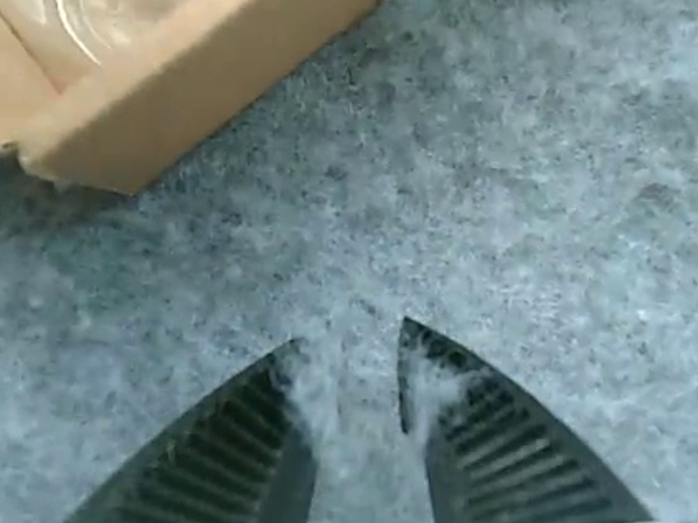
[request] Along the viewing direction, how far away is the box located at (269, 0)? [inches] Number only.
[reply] 3.9
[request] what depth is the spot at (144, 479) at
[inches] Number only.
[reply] 3.7
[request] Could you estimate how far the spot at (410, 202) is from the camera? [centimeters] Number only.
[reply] 13.4
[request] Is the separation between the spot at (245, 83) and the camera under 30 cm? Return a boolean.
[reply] true
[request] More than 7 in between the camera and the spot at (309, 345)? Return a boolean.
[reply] false
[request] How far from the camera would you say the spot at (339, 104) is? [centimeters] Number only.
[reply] 13.5
